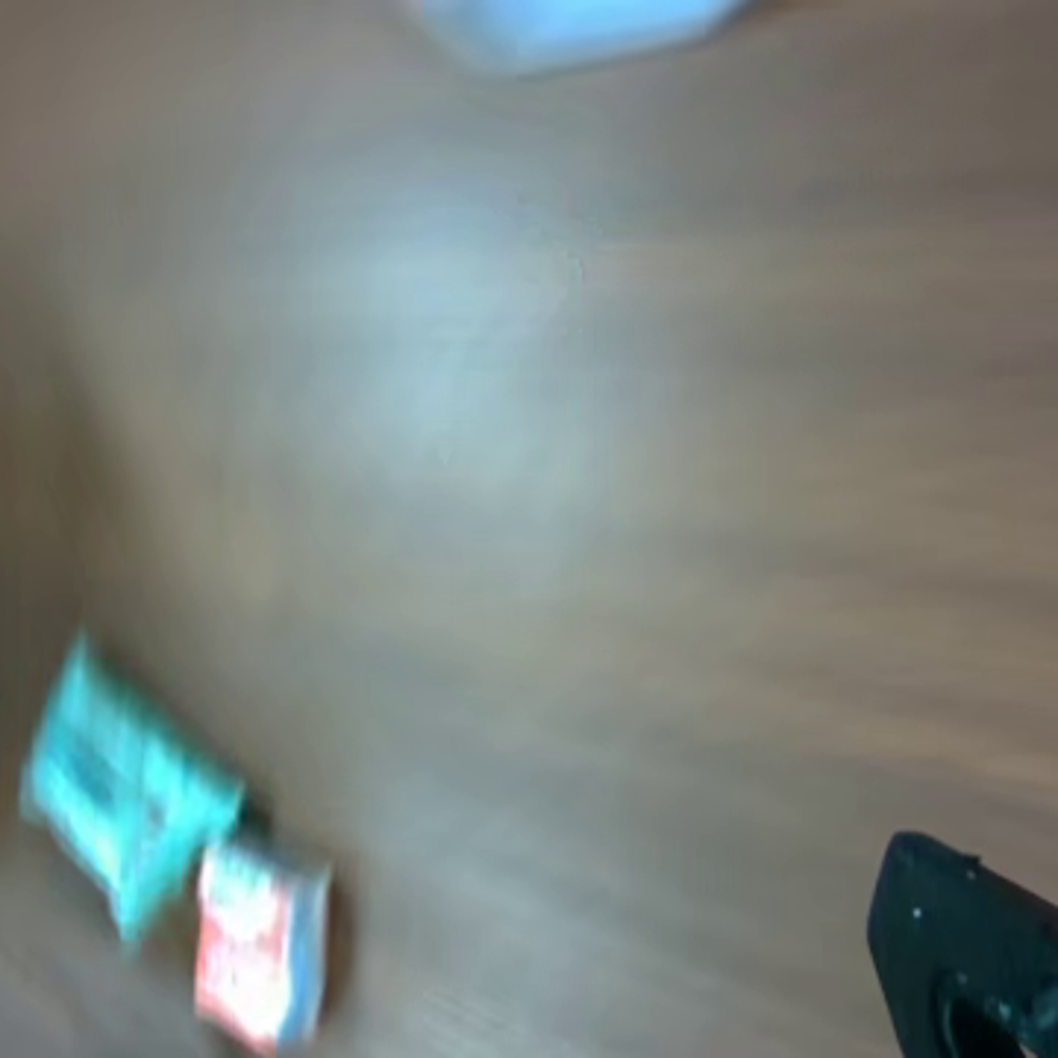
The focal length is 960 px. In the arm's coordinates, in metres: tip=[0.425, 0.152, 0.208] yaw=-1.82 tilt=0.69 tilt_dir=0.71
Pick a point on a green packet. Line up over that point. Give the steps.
Green packet: pixel (124, 792)
Where the gripper would land: (842, 611)
Error right in the image ≈ -0.299 m
Error up in the image ≈ -0.108 m
Image right, in the arm's axes = (cos(yaw), sin(yaw)) = (cos(-1.82), sin(-1.82)) = (-0.247, -0.969)
Image up, in the arm's axes = (-sin(yaw), cos(yaw)) = (0.969, -0.247)
Move = error right * image right + error up * image up = -0.299 * (-0.247, -0.969) + (-0.108) * (0.969, -0.247) = (-0.031, 0.316) m
Target = tip + move = (0.425, 0.152) + (-0.031, 0.316) = (0.394, 0.468) m
Length of the move = sqrt((-0.031)^2 + 0.316^2) = 0.318 m
Lined up before the move (within 0.02 m)? 0.318 >= 0.02, so no
